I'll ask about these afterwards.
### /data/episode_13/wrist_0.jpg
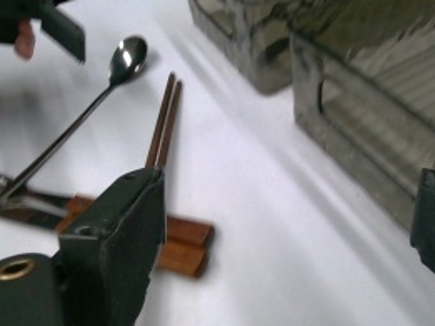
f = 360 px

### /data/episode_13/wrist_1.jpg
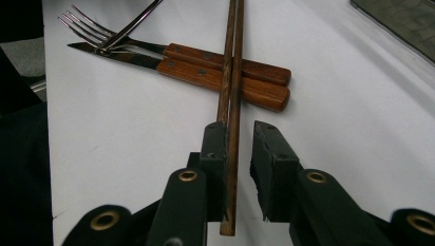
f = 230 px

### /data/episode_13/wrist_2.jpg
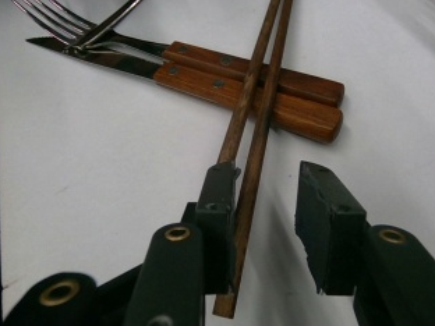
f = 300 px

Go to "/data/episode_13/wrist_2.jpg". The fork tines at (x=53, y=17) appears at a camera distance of 7.8 inches.
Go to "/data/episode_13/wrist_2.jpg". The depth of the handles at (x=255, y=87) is 5.7 inches.
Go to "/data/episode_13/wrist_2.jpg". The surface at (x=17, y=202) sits 6.0 inches from the camera.
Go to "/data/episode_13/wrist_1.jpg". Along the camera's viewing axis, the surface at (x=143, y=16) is 8.7 inches out.
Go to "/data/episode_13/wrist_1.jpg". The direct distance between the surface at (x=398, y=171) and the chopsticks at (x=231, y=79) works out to 4.2 inches.
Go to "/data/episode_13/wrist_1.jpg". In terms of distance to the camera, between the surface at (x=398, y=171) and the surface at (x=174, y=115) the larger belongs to the surface at (x=174, y=115).
